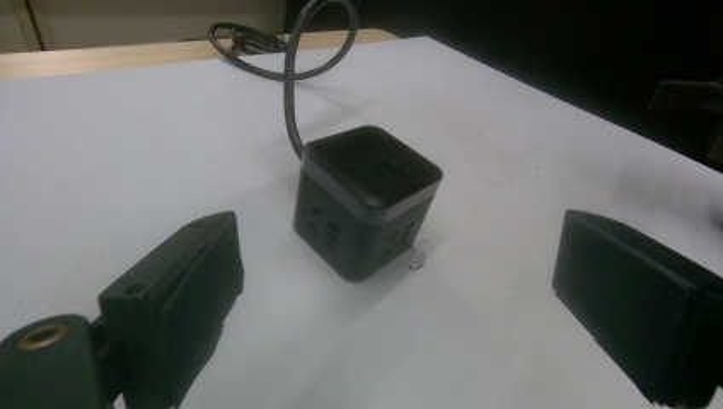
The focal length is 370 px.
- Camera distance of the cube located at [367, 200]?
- 17.1 cm
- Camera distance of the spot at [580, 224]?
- 8.7 cm
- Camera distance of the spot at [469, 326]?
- 20.0 cm
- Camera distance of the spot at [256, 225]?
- 22.0 cm
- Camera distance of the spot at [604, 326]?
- 8.0 cm
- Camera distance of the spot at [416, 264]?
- 22.4 cm
